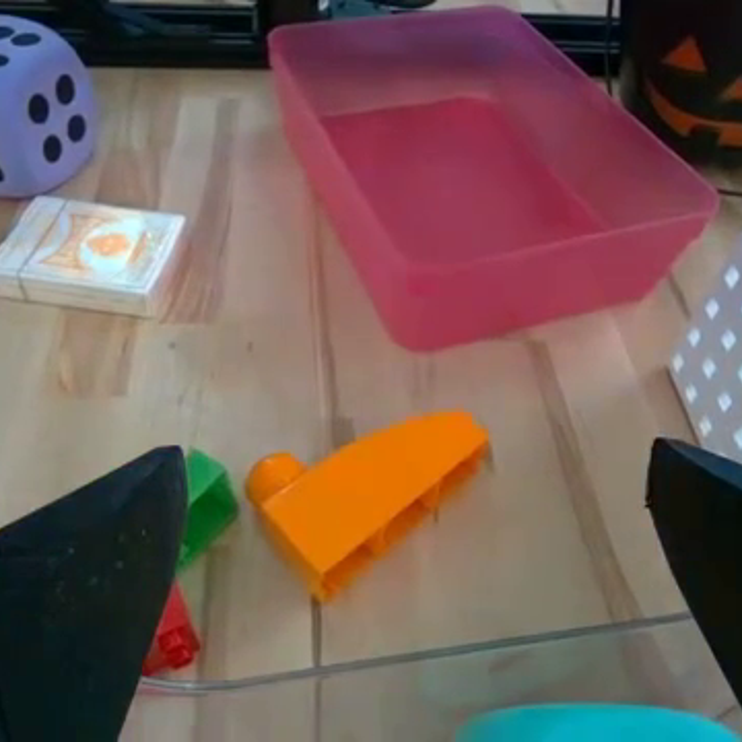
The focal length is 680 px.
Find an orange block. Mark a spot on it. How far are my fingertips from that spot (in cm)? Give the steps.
Where the fingertips would meet: pixel (436, 482), depth ~ 10.9 cm
Orange block: pixel (339, 508), depth ~ 26.5 cm
Forward = object depth - fingertip depth = 26.5 - 10.9 = 15.6 cm
Right of the fingertips ~ -2.3 cm
Down from the fingertips ~ 3.6 cm
Total distance = sqrt(forward**2 + right**2 + down**2) = sqrt(15.6**2 + (-2.3)**2 + 3.6**2) = 16.2 cm
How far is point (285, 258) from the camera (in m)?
0.40
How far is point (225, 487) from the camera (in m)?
0.28
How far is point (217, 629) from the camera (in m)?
0.26
